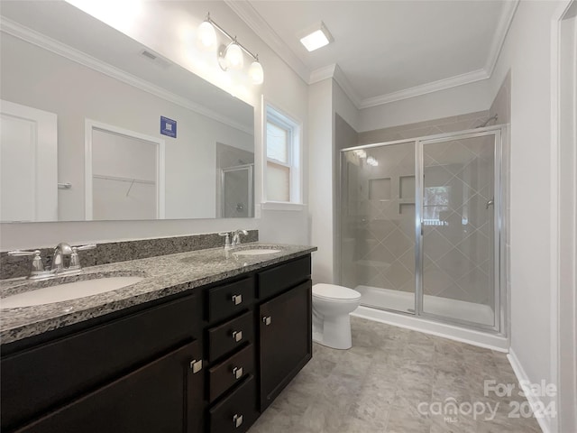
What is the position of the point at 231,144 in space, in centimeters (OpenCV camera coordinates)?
(-41, -51, 171)

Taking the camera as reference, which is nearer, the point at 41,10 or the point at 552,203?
the point at 41,10

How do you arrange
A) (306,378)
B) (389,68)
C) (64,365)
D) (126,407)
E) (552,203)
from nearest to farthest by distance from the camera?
(64,365)
(126,407)
(552,203)
(306,378)
(389,68)

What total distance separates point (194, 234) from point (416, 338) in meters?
2.03

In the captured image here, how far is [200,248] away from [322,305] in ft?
3.43

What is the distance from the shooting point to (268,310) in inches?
46.9

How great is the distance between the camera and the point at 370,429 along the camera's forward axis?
47.5 inches

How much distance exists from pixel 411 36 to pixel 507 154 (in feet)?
4.13

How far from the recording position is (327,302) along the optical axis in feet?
6.15

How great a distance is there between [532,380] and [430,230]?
55.1 inches

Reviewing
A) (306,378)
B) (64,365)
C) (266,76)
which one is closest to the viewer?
(64,365)

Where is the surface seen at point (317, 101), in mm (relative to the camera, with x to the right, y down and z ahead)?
(312, -1224, 2568)

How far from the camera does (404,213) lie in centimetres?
280

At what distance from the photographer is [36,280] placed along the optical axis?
0.80 metres

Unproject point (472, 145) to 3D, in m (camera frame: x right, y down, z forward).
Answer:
(1.79, -0.69, 2.34)

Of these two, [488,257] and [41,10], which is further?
[488,257]

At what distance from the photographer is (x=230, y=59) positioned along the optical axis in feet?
5.19

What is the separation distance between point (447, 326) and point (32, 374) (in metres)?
2.62

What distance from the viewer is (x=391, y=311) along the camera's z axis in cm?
244

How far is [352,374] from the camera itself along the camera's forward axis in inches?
63.6

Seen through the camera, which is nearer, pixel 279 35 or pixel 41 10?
pixel 41 10

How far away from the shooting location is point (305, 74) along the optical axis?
249cm

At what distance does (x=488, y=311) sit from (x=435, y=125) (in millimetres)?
2059
